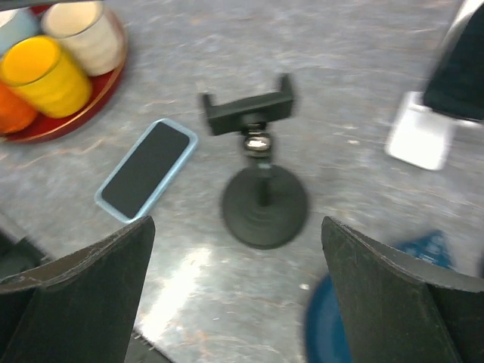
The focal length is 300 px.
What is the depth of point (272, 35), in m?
0.489
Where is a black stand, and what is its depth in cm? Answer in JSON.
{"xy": [265, 200], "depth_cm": 35.3}
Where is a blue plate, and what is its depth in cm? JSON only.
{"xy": [327, 344], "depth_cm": 29.9}
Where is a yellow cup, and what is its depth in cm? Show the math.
Position in the image: (41, 72)
Edges: (26, 100), (67, 53)
Apparent size = √((67 - 26)² + (100 - 53)²) = 62 px
Actual size ≈ 8.9 cm
Distance = focal length · actual size / apparent size = 300 · 8.9 / 62 = 43.1 cm
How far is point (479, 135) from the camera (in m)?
0.387
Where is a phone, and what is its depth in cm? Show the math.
Position in the image: (150, 165)
Edges: (112, 214), (182, 126)
Apparent size = √((182 - 112)² + (214 - 126)²) = 112 px
Actual size ≈ 15.7 cm
Distance = focal length · actual size / apparent size = 300 · 15.7 / 112 = 42.1 cm
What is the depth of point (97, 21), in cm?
42.3
